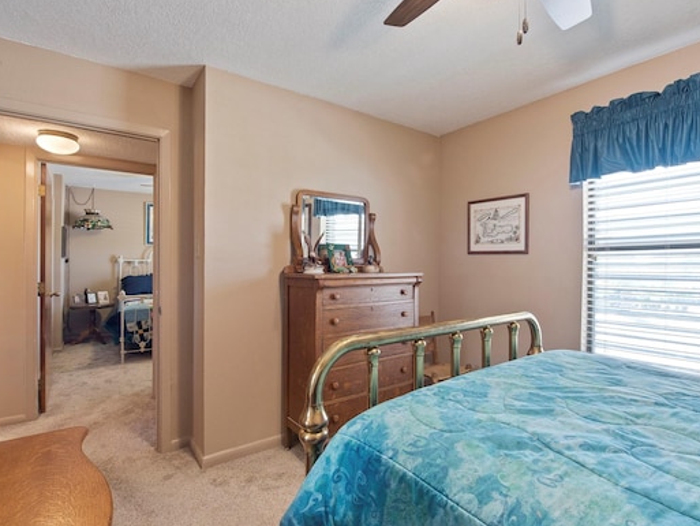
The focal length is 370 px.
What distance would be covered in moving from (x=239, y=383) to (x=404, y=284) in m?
1.35

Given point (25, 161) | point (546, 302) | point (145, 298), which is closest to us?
point (546, 302)

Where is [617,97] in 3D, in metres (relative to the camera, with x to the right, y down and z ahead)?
(1.78, -1.09, 2.32)

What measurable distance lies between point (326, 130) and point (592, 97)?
194 cm

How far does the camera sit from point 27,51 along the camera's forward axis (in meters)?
2.30

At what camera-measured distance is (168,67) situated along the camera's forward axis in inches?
98.7

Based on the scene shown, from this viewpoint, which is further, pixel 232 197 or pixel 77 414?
pixel 77 414

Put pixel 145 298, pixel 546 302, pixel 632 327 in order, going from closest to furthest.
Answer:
1. pixel 632 327
2. pixel 546 302
3. pixel 145 298

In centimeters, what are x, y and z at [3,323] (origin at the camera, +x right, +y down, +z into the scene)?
(-270, 48, 314)

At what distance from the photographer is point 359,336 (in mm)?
1345

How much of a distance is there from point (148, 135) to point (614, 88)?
3.13 m

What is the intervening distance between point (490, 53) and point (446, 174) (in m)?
1.44

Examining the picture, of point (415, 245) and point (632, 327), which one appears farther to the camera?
point (415, 245)

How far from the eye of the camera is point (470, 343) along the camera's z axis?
3233mm

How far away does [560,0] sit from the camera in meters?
1.42

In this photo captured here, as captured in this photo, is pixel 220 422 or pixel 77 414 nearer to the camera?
pixel 220 422

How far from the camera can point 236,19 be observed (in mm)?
2018

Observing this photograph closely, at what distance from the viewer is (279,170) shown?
2.73 metres

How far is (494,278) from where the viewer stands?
306cm

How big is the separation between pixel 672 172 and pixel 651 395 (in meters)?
1.67

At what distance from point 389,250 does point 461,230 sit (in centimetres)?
72

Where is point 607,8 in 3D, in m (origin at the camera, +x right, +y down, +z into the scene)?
(1.30, -1.27, 1.77)

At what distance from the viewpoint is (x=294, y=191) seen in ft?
9.17
